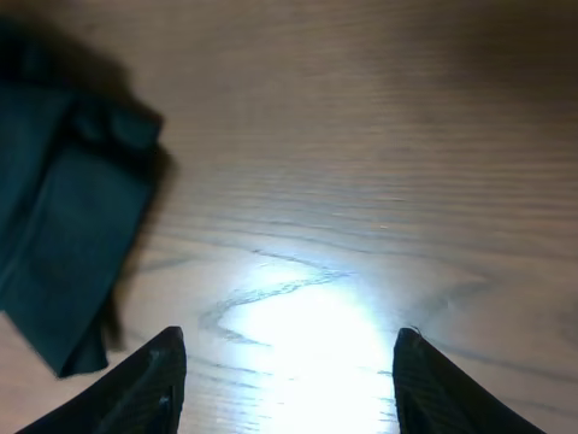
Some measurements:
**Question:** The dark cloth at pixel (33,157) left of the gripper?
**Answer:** yep

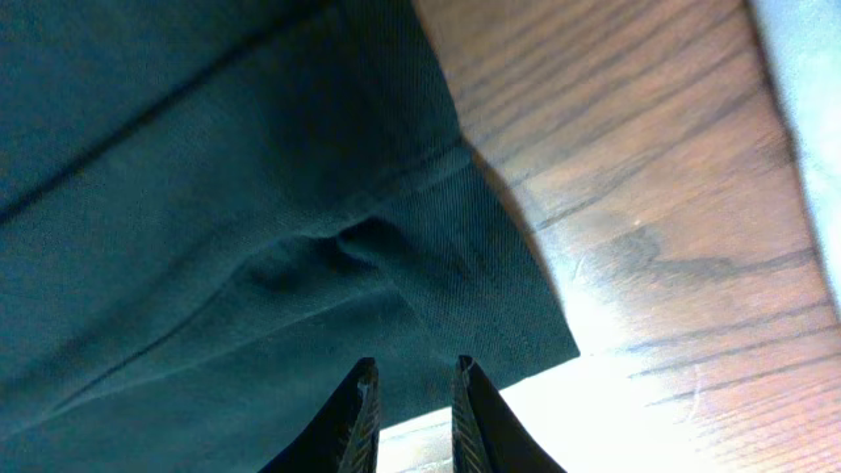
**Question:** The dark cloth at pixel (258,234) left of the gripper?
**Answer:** yep

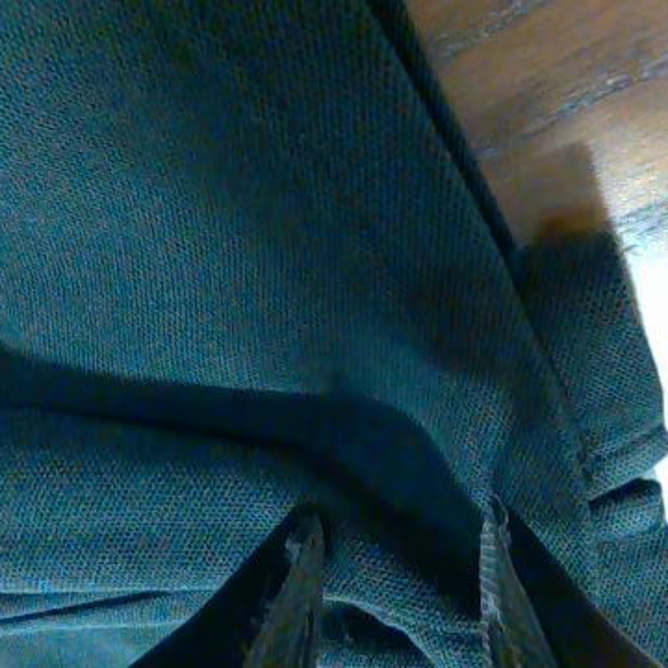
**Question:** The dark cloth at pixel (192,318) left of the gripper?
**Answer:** yep

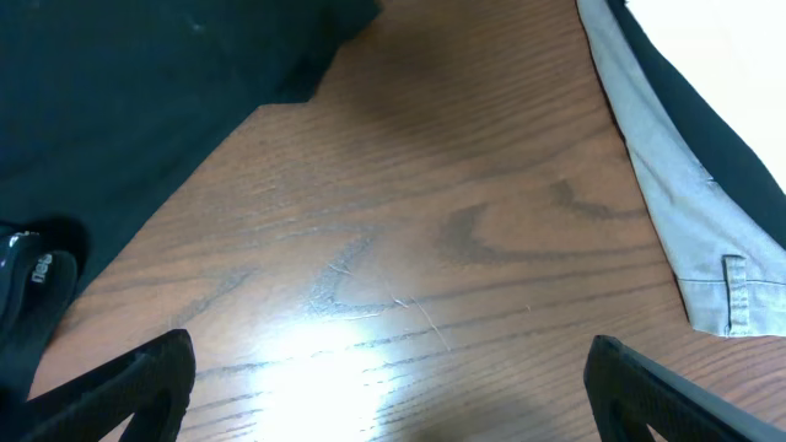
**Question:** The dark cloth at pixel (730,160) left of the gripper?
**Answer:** nope

